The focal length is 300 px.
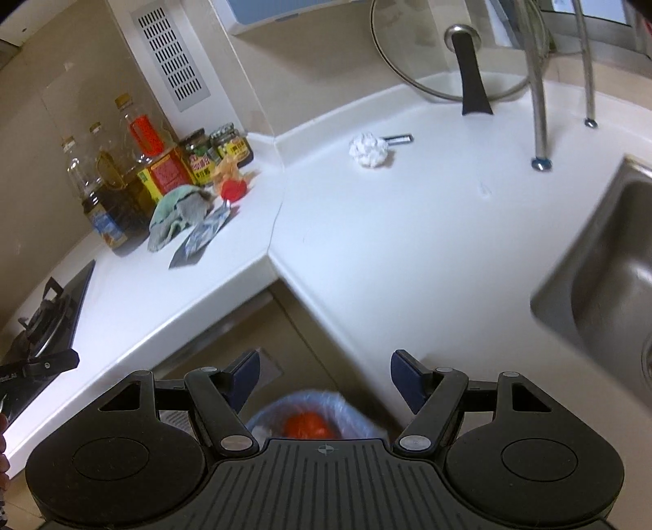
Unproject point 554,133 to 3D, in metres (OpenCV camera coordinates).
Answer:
(0.359, -0.227, 0.324)

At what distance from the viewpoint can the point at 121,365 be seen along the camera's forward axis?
1.008ft

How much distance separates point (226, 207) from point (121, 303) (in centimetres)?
22.8

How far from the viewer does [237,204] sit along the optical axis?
0.477 metres

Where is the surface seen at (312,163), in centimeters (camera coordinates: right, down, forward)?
(-1.5, -19.9, 49.0)

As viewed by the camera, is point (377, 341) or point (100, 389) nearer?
point (377, 341)

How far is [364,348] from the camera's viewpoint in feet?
0.673

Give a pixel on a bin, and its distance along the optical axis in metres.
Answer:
(346, 410), 0.416 metres

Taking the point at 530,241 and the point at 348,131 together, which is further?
the point at 348,131

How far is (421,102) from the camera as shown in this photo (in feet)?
1.831

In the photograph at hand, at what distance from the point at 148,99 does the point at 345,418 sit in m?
0.754

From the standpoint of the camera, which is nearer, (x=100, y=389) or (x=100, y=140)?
(x=100, y=389)

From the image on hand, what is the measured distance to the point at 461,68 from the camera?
387 millimetres

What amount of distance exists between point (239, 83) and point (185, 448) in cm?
58.0

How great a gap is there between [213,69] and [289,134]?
0.304m

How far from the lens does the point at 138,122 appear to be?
47.3cm

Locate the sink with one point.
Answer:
(603, 285)

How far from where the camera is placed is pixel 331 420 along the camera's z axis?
441 mm

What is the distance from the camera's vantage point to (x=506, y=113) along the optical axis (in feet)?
1.368
